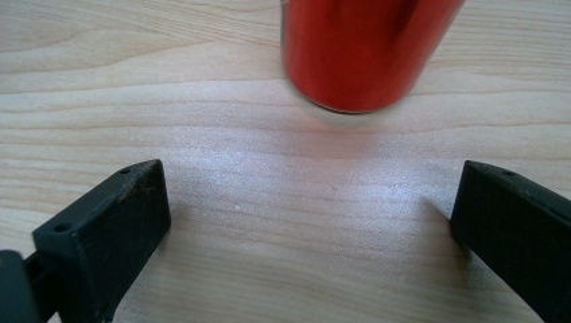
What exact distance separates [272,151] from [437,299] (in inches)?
2.77

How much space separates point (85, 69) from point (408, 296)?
0.150 m

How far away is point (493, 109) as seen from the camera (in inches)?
4.55

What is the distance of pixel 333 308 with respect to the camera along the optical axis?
0.282 ft

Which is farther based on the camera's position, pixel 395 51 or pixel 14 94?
pixel 14 94

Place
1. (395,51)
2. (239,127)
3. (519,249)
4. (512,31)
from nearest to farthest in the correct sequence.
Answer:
(519,249) < (395,51) < (239,127) < (512,31)

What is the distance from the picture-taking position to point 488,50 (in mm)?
129

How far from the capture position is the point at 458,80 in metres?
0.122

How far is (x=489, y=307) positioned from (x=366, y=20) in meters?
0.090

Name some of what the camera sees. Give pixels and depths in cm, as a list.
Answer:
- can [364, 51]: 8.7 cm

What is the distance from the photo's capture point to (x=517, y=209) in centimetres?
6.5

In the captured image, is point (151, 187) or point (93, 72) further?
point (93, 72)

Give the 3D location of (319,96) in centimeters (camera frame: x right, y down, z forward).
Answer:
(1.3, -2.4, 10.8)

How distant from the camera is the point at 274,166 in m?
0.105

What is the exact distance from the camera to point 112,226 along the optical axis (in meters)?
0.062

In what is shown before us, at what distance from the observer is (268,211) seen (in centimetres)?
9.8

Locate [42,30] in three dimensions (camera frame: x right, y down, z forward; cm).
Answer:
(-11.0, -6.0, 13.2)

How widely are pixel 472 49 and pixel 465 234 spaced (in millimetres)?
90
